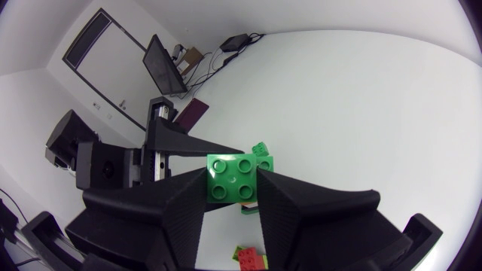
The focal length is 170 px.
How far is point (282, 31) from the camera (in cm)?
77.8
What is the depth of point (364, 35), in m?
0.384
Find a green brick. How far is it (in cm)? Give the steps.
Pixel: (231, 168)
Opposite edges: (231, 154), (231, 202)
Apparent span = 202 − 154 = 48 px
Physical span ≈ 3.1 cm
Distance from the camera = focal length × physical span ÷ apparent span = 170 × 3.1 ÷ 48 = 11.0 cm
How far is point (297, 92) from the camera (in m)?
0.447
